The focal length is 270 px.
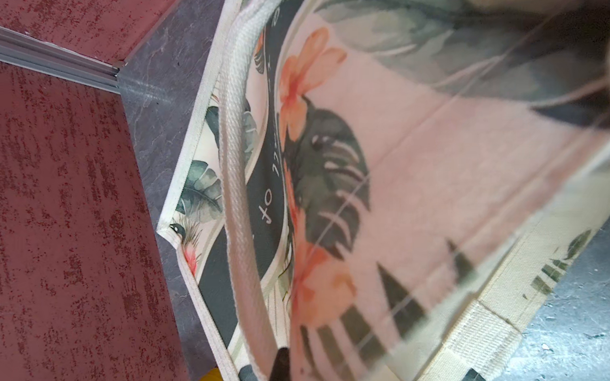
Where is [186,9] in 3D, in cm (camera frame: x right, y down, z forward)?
(-18.6, -26.2, 43.2)

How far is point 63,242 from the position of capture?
16.14 inches

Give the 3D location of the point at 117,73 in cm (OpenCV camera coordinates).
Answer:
(-36.5, -21.1, 52.6)

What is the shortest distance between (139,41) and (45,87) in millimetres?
176

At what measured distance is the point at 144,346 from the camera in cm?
45.4

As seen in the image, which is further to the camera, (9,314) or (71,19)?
(71,19)

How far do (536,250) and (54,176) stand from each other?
622 millimetres

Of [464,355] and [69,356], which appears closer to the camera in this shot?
[464,355]

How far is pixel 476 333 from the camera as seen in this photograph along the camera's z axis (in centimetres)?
19.5

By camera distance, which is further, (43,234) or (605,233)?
(43,234)

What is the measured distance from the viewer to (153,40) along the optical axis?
47.2 cm

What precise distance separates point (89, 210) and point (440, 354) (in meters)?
0.544

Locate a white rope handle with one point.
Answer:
(240,174)

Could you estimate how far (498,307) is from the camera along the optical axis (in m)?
0.196

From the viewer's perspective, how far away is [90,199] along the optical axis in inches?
18.27

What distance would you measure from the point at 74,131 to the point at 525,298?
2.164ft

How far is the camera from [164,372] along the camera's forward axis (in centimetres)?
46.9

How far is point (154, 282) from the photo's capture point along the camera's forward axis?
508mm
